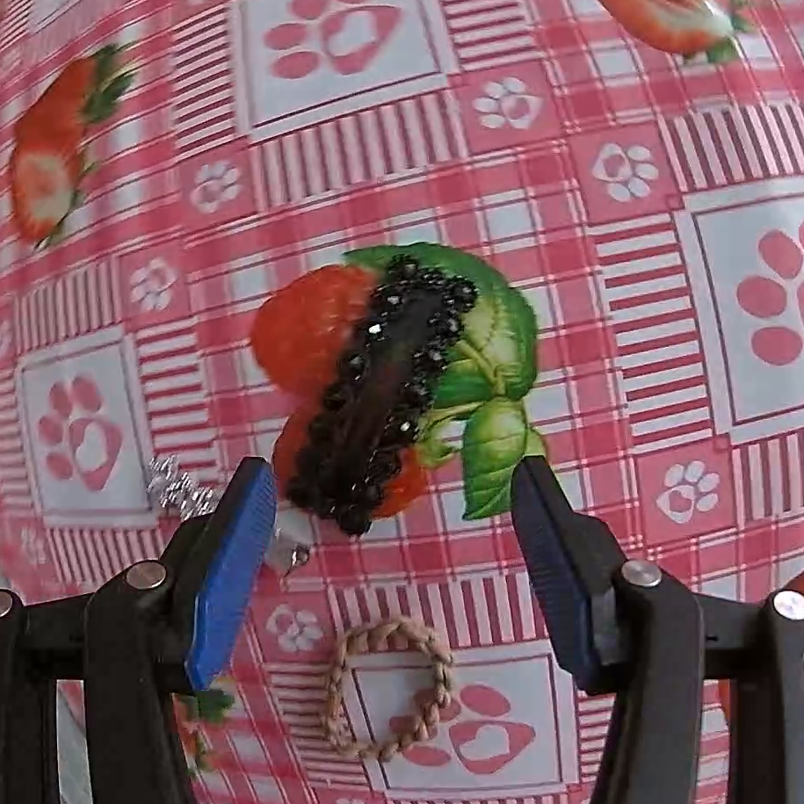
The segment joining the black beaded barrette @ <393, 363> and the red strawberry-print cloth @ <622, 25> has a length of five inches.
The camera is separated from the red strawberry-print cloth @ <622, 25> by six inches.
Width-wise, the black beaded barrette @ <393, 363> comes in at one inch.
